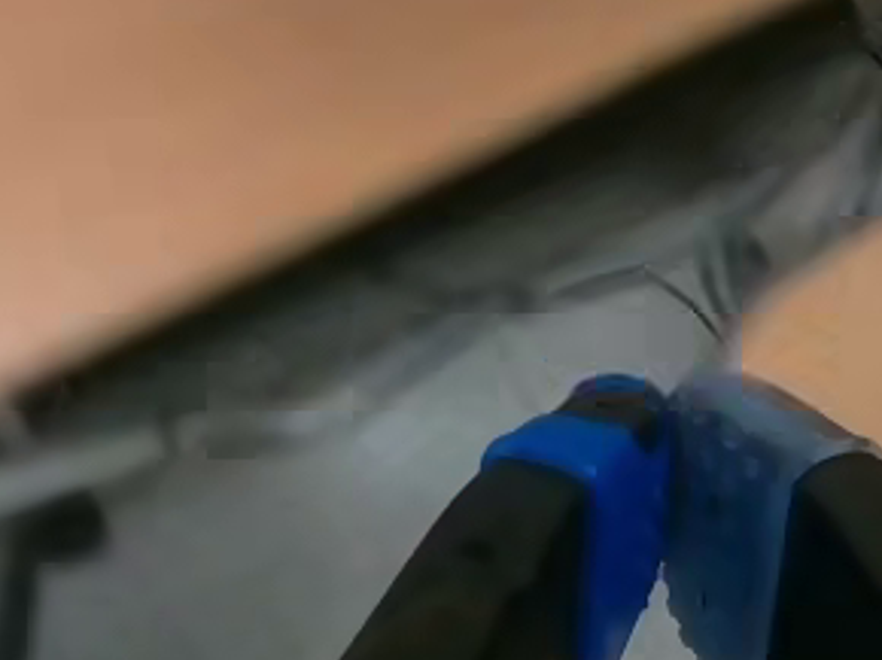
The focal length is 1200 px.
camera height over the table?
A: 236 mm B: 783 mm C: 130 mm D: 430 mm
D
